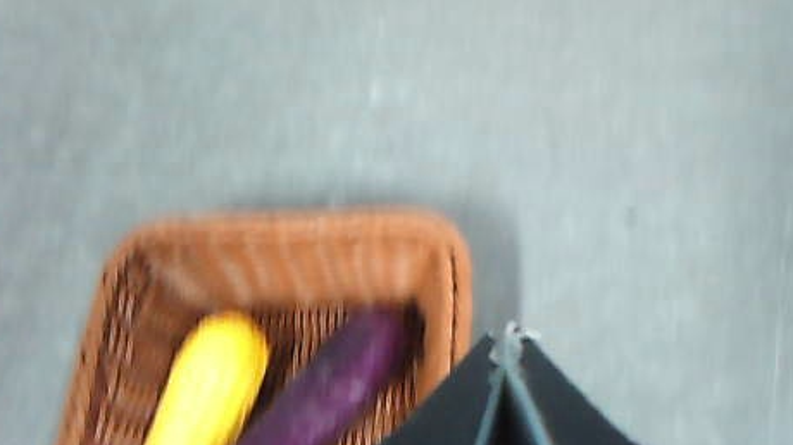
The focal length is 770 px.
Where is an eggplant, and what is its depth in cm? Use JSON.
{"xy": [314, 401], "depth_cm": 37.4}
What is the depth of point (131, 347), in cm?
39.6
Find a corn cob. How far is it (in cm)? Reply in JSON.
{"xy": [200, 401], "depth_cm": 37.4}
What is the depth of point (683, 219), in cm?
46.5
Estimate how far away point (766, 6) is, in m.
0.531
